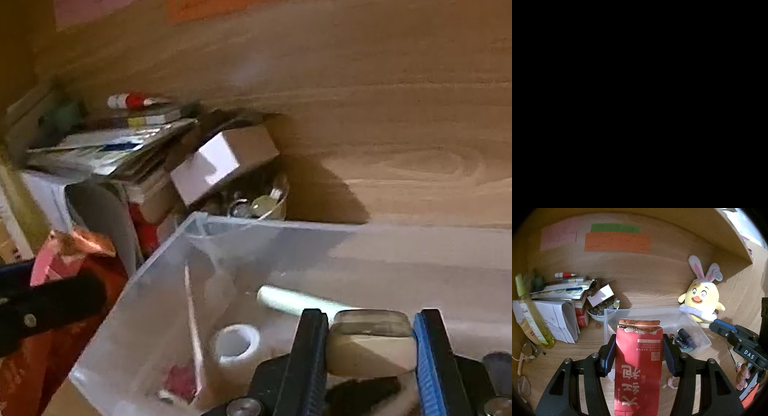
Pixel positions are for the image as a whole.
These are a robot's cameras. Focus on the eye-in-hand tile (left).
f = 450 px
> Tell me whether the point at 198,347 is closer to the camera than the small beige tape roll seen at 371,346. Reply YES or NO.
NO
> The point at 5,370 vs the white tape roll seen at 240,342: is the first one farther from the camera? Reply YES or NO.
NO
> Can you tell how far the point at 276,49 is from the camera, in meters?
Maybe 0.37 meters.
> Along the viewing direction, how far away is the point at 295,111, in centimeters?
Approximately 40 centimeters.
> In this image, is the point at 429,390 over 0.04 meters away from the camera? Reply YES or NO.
YES
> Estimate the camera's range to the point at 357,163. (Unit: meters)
Looks like 0.39 meters.
